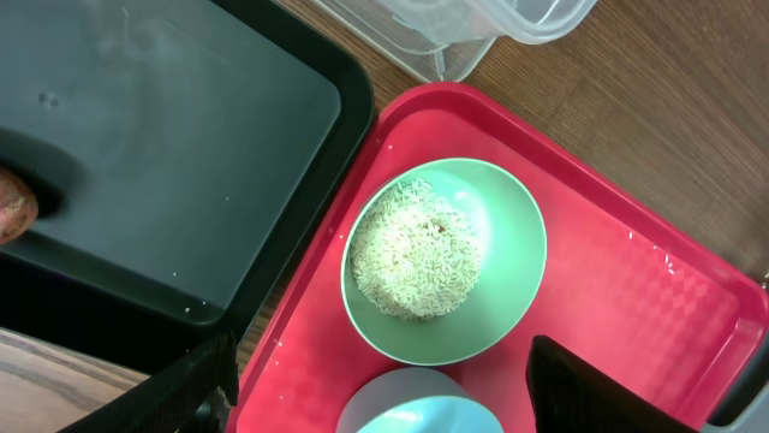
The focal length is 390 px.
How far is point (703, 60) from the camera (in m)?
0.274
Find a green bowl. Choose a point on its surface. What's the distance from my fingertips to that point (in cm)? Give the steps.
Where the fingertips would meet: at (381, 356), depth ≈ 9.5 cm
Green bowl: at (436, 342), depth ≈ 24.1 cm
Ahead = object depth - fingertip depth = 24.1 - 9.5 = 14.6 cm
Right of the fingertips ≈ 3.3 cm
Down from the fingertips ≈ 4.3 cm
Straight-line distance = √(ahead² + right² + down²) = √(14.6² + 3.3² + 4.3²) = 15.6 cm
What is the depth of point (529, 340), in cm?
29.9
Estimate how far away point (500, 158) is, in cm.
25.0
